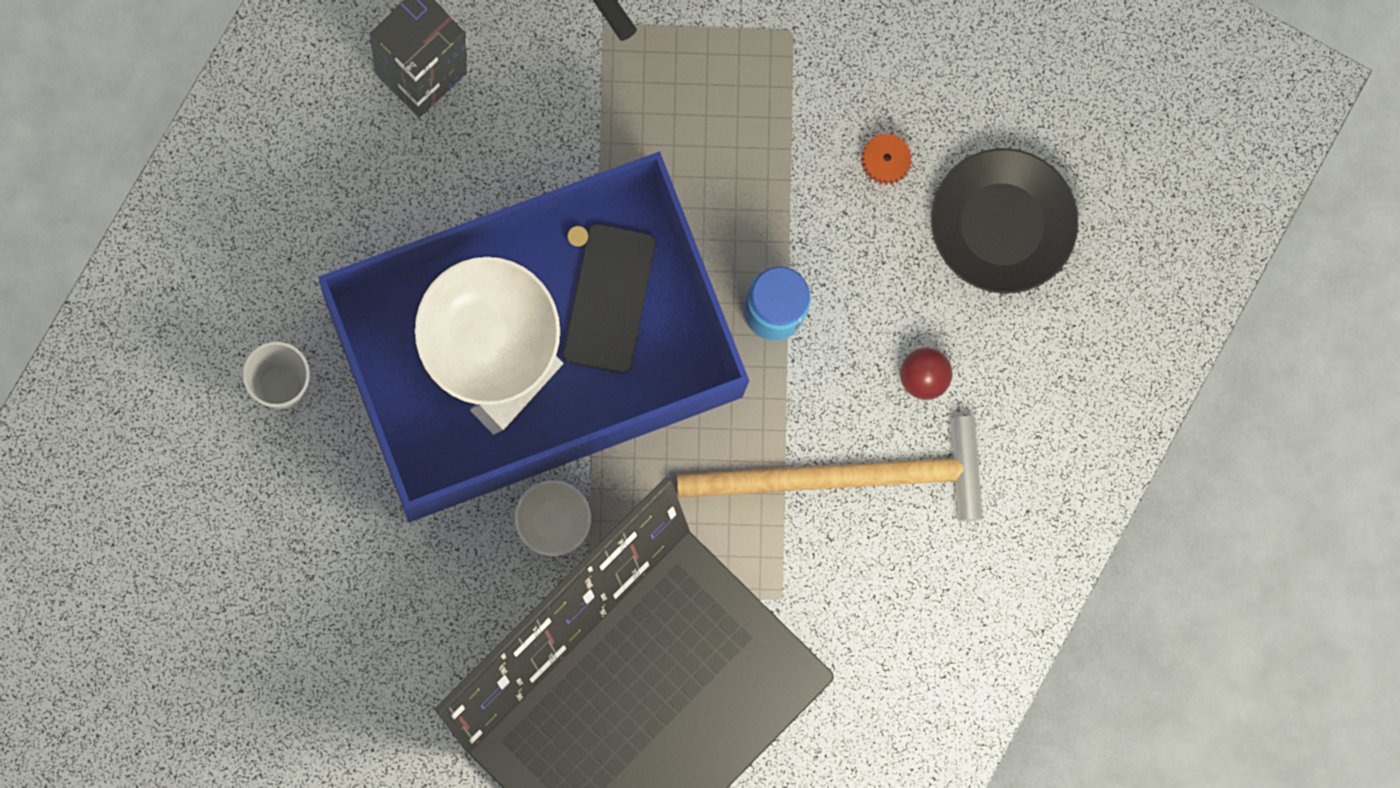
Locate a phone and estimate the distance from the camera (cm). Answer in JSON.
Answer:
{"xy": [609, 298], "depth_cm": 421.5}

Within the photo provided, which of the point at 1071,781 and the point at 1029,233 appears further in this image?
the point at 1071,781

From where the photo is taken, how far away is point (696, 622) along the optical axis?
416.6cm

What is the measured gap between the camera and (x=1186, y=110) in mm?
4290

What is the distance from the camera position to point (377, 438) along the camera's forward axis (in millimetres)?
4145

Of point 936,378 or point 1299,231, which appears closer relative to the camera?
point 936,378

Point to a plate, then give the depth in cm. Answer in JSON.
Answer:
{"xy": [1004, 220], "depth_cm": 425.8}

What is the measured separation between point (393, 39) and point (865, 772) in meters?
0.91

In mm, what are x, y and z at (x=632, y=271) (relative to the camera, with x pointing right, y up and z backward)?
(-72, 131, -4220)

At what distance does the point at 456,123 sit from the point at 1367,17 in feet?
5.00

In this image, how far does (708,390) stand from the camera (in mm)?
4095

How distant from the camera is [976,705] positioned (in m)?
4.18

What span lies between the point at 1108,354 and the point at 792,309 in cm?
36.3

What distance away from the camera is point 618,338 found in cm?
420.9

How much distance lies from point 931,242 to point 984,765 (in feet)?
1.85

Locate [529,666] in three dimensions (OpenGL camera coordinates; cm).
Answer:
(-17.6, -28.1, -407.1)

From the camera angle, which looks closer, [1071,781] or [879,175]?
[879,175]

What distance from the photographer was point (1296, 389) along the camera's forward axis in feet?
16.89

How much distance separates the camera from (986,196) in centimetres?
426.1
